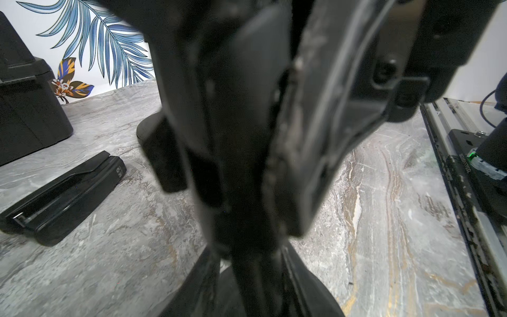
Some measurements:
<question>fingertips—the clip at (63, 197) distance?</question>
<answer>It measures 20.3 cm.</answer>
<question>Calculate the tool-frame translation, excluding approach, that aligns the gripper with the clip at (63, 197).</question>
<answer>It's 18.6 cm left and 3.2 cm down in the gripper's frame.</answer>
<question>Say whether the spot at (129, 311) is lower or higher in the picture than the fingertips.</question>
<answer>The spot at (129, 311) is lower in the picture.</answer>
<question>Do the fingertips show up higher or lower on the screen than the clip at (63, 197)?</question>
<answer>In the camera image, the fingertips appear lower than the clip at (63, 197).</answer>
